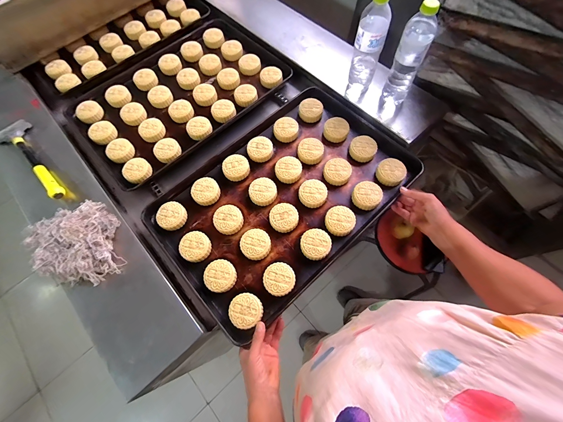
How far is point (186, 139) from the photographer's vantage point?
28.52 inches

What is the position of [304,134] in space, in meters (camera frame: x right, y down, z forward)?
(0.063, -0.214, 0.709)

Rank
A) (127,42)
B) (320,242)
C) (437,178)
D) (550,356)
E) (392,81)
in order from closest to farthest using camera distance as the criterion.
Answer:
(550,356)
(320,242)
(392,81)
(127,42)
(437,178)

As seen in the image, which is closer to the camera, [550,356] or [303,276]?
[550,356]

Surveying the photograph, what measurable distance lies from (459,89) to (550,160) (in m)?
0.303

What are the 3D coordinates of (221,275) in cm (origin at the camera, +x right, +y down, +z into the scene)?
(-12.7, 13.8, 54.1)

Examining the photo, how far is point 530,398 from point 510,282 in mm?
275

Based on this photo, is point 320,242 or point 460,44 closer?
point 320,242

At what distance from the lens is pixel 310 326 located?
51.66 inches

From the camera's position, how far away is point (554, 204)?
761 millimetres

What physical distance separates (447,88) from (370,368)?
31.67 inches

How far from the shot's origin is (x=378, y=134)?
678 mm

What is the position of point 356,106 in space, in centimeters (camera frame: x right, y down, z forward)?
(19.9, -27.7, 67.8)

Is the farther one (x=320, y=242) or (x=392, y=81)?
(x=392, y=81)

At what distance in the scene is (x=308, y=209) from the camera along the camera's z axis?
2.023 ft

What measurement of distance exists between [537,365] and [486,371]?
0.120 feet

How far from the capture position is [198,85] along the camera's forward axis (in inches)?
30.56

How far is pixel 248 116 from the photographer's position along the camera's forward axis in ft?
2.560

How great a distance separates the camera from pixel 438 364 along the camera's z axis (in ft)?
0.834

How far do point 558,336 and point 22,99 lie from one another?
1296 mm

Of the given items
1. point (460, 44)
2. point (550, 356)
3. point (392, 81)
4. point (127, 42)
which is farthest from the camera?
point (127, 42)

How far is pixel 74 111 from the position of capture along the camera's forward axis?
29.83 inches

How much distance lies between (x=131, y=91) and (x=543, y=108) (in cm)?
118.0
